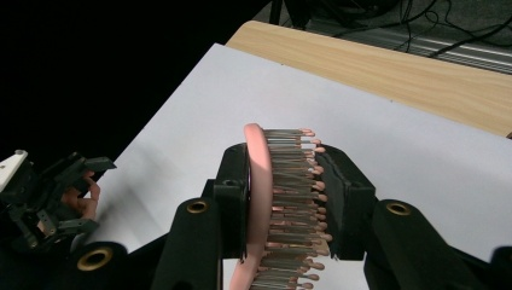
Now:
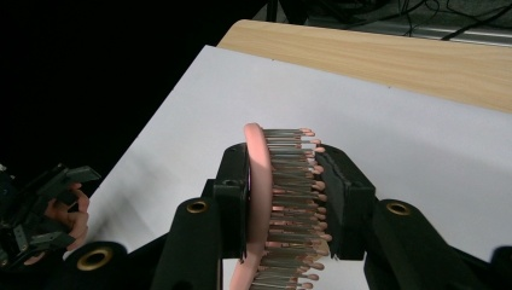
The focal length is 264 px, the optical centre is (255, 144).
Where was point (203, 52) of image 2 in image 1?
[212, 50]
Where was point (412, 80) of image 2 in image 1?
[412, 95]
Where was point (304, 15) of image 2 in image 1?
[307, 15]
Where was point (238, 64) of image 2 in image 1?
[247, 66]
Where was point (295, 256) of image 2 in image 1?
moved
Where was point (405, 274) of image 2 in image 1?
on the gripper
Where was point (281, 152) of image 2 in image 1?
moved
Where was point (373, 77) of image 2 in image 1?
[377, 90]
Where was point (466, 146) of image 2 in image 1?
[458, 162]
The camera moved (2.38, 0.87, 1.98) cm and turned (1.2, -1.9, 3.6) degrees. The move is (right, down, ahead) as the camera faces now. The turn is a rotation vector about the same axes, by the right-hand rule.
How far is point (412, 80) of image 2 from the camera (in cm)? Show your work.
Same point in image 1: (412, 95)
Lens distortion: small
With the camera's turn undone = (412, 95) rotated by (-1.2, 1.9, -3.6) degrees = (420, 90)
Disparity in y = 90 - 80 = 10 px
Pixels from centre = 90 - 144 = -54 px
Depth = (focal length · move down - pixels from centre · move ahead) / disparity = (264 · 0.87 - (-54) · 1.98) / 10 = (229.68 - (-106.92)) / 10 = 336.6 / 10 = 33.7 cm
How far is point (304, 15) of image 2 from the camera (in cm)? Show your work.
Same point in image 1: (307, 15)
Lens distortion: small
With the camera's turn undone = (307, 15) rotated by (-1.2, 1.9, -3.6) degrees = (308, 18)
Disparity in x = 308 - 304 = 4 px, too small to triangulate
Depth ≈ 145.3 cm
